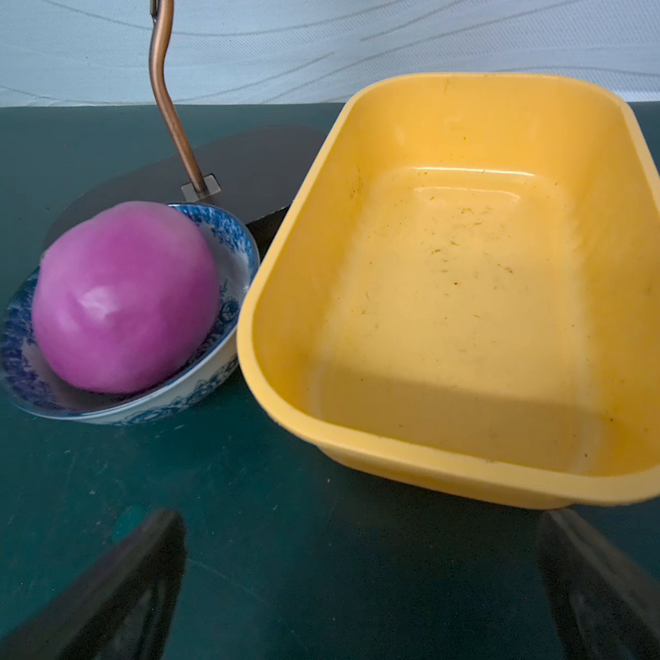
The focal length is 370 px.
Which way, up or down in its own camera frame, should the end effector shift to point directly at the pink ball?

up

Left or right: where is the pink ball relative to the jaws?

left

